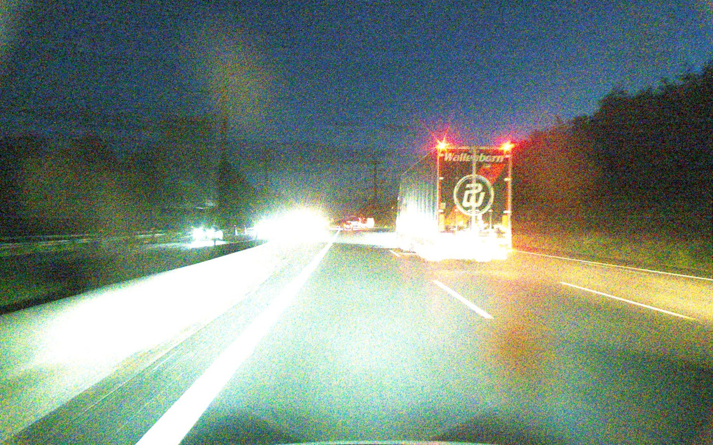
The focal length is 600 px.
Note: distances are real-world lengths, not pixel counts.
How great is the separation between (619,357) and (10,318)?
6318mm

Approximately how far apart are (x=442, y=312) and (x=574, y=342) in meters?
2.98

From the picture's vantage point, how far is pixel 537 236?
44061 millimetres

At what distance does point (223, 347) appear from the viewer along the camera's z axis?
24.1ft

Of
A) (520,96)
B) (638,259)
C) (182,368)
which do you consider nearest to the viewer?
(182,368)

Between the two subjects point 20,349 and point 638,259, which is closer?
point 20,349

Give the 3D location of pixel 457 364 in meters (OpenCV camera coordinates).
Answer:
(1.05, 1.54, 6.63)

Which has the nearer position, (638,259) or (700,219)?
(638,259)

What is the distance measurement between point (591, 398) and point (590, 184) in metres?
47.5

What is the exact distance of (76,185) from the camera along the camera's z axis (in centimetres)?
6321

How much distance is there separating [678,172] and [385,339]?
36.6 m

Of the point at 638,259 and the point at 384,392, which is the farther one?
the point at 638,259

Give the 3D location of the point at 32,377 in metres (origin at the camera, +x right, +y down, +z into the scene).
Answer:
(-2.55, 1.17, 4.64)

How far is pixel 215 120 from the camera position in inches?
545

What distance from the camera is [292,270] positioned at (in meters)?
19.4

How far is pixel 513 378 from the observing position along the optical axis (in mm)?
6070

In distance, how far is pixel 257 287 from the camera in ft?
46.4

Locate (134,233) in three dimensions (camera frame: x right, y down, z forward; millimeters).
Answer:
(-24317, 1441, 64065)

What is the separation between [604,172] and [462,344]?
1733 inches

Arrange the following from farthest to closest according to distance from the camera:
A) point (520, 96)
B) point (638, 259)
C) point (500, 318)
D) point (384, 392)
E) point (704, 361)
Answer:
point (638, 259) → point (520, 96) → point (500, 318) → point (704, 361) → point (384, 392)

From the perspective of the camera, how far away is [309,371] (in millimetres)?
6147

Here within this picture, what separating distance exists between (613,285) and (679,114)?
34443mm

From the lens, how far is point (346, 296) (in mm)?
12645
